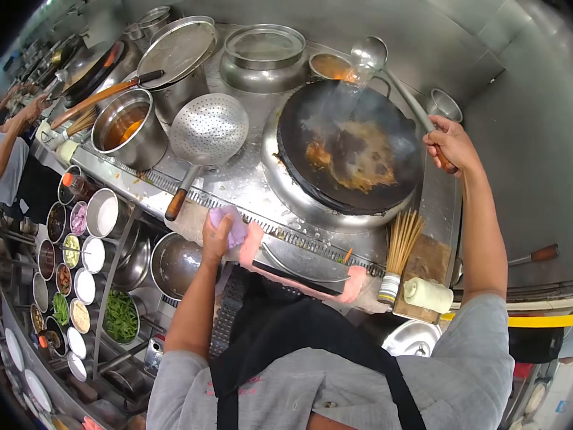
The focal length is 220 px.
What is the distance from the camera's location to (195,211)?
58.2 centimetres

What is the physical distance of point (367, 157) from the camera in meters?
0.656

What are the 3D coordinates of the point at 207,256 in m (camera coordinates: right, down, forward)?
(-0.184, 0.095, 0.483)

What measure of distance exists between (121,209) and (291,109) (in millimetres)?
617

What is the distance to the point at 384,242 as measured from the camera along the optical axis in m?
0.674

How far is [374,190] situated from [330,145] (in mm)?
194

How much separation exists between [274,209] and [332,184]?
0.189m

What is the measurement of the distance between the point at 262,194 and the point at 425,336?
32.24 inches

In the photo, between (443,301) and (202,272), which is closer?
(202,272)

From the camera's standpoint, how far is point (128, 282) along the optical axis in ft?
2.478

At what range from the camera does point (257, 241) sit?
56.9 cm

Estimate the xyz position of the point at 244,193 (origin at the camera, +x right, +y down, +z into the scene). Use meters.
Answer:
(-0.128, -0.067, 0.665)

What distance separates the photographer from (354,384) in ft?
0.604

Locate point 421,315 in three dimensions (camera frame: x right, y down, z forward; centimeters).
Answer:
(41.7, 31.4, 54.0)

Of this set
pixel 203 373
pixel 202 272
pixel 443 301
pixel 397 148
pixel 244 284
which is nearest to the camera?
pixel 203 373

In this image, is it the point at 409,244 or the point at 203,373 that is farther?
the point at 409,244

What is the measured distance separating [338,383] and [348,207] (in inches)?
16.24

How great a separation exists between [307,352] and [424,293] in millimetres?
434

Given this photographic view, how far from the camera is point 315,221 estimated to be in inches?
25.59

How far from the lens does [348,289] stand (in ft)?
1.857

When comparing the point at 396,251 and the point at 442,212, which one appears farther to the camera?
the point at 442,212

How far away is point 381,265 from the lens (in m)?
0.669

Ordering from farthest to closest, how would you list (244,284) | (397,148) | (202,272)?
1. (244,284)
2. (397,148)
3. (202,272)
